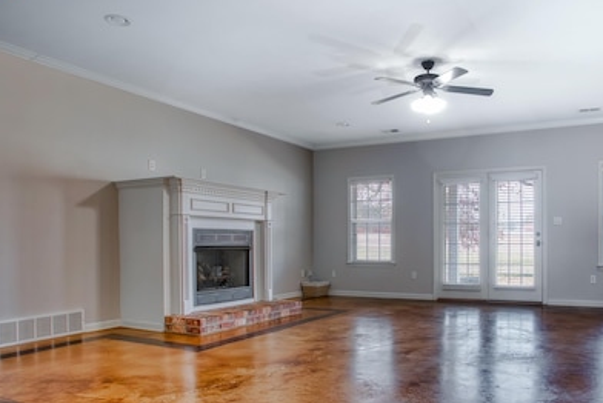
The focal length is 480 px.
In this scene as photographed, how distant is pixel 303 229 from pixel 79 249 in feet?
13.2

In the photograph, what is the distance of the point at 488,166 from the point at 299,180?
3267 mm

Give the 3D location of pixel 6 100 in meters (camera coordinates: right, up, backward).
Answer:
(-2.66, 0.90, -4.91)

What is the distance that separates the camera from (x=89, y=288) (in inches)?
215

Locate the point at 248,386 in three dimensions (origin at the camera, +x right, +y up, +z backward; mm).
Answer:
(-343, -1245, -3204)

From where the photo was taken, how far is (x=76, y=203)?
541cm

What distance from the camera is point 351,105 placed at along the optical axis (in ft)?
20.8

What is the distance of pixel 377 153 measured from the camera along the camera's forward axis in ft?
27.3

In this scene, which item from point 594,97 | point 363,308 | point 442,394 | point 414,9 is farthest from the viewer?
point 363,308

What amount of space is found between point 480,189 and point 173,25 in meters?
5.16

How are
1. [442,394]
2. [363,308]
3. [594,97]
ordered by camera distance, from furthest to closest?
[363,308], [594,97], [442,394]

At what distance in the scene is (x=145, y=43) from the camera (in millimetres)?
4674

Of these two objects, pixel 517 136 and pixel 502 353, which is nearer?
pixel 502 353

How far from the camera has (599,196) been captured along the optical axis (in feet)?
21.1

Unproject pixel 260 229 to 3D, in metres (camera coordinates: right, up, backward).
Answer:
(-0.52, -0.40, -6.70)

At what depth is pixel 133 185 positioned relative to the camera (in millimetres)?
5671

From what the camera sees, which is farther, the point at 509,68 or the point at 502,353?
the point at 509,68

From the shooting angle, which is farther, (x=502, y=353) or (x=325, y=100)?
(x=325, y=100)

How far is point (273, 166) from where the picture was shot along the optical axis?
8043 millimetres

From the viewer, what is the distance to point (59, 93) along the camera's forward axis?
531 centimetres

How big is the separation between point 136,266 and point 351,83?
3165 mm

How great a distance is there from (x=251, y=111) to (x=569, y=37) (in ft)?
13.6

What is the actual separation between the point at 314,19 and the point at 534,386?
3220 mm
